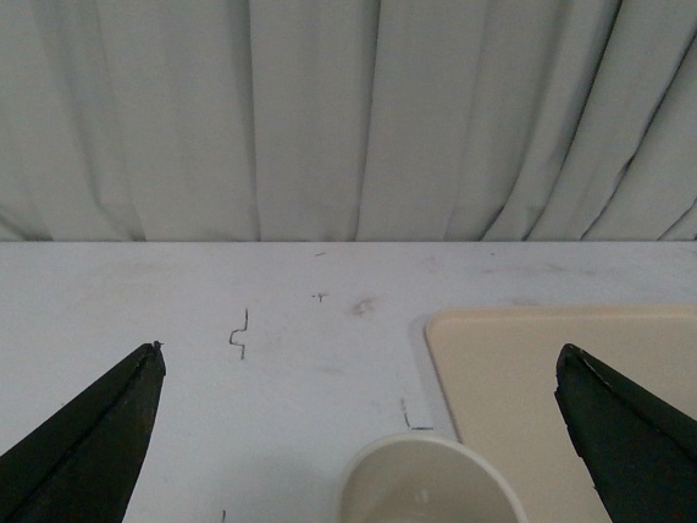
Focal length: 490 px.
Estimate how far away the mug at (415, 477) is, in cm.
25.9
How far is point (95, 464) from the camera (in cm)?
7.5
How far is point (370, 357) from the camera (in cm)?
44.5
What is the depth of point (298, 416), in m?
0.389
